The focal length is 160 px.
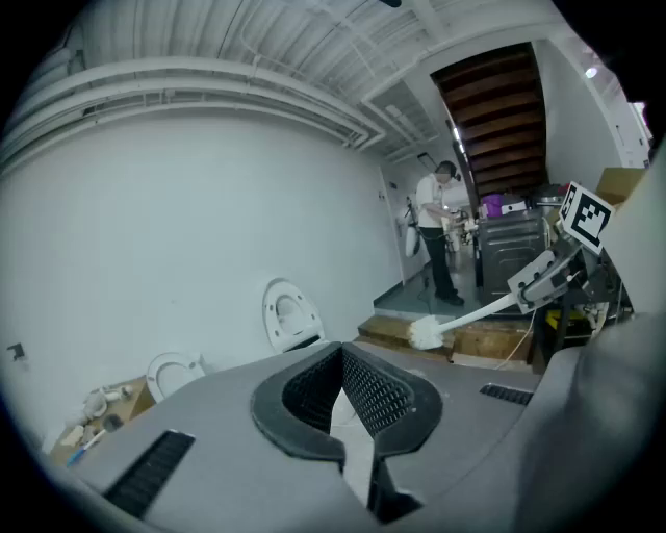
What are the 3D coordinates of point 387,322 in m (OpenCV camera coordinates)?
(0.597, 0.671, 1.749)

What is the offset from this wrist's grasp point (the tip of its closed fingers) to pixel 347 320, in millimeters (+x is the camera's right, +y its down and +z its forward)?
(106, 566, 1609)

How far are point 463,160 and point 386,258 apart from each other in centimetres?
260.0

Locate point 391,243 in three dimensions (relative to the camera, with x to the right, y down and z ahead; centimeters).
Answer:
(89.8, -36.5, 248.6)

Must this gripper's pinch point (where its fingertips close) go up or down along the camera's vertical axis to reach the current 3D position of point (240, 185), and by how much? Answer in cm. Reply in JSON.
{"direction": "up", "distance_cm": 68.2}

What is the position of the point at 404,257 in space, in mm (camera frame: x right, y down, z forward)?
(1228, -140, 2742)

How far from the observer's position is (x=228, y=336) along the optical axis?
3.086 ft

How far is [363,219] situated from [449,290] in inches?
55.27

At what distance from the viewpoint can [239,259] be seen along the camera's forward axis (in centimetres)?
104.6

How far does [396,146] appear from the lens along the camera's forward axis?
7.835 ft

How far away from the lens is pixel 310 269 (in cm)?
144.4

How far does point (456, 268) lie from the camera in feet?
7.691

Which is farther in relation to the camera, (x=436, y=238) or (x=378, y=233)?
(x=378, y=233)

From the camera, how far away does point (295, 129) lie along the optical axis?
1387 mm

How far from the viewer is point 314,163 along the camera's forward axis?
5.087 ft

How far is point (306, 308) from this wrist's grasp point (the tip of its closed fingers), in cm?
115.1

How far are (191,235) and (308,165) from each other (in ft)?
4.201

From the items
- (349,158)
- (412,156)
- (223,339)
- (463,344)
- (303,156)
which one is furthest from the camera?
(412,156)

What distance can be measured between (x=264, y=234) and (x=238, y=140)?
0.898 meters

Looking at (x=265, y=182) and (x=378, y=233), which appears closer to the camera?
(x=265, y=182)

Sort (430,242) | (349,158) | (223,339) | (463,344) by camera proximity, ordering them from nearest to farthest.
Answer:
(223,339), (463,344), (430,242), (349,158)

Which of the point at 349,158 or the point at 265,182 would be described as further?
the point at 349,158

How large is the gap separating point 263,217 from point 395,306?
1.769 metres

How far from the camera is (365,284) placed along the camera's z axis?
1972 millimetres

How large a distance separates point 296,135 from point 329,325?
2.057 meters

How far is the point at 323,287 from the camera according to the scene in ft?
5.002

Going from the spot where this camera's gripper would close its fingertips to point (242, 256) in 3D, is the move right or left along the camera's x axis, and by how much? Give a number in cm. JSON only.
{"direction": "left", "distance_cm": 70.1}
